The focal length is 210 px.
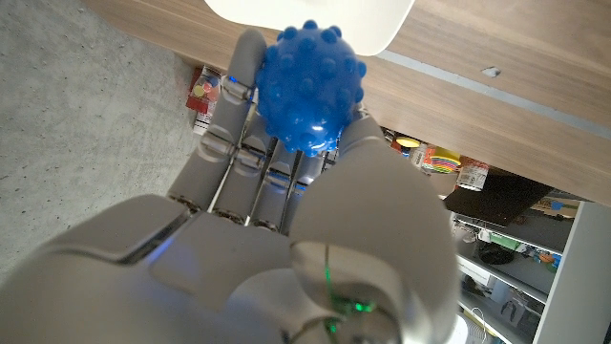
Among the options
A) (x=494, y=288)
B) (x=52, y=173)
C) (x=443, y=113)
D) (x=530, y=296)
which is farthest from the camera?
(x=494, y=288)

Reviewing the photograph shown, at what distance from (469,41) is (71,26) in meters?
0.642

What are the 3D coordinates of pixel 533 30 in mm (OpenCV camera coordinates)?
(185, -108, 169)

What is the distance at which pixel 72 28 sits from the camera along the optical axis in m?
0.402

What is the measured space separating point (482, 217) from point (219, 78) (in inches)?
38.85

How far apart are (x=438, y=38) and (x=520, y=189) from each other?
2.297 feet

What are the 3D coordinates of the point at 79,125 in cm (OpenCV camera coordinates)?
(-49.0, -10.5, 46.8)

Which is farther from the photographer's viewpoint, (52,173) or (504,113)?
(52,173)

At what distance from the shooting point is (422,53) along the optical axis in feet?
0.763

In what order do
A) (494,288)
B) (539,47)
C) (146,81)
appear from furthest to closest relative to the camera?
(494,288) → (146,81) → (539,47)

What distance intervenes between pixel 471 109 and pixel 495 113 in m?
0.029

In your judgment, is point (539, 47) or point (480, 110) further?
point (480, 110)

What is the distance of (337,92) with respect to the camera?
9.6 centimetres

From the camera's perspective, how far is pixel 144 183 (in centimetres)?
74.2

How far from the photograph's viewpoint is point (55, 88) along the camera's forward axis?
40.6cm

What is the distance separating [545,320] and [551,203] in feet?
2.206

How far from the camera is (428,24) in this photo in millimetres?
196

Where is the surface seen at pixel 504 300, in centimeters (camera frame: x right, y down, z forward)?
(162.3, 91.0, 169.1)

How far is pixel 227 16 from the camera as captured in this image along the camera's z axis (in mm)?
240

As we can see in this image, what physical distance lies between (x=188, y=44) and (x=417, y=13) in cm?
41.6

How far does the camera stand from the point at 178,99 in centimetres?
78.4

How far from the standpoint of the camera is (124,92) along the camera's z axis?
0.553m

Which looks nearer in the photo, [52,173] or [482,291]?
[52,173]
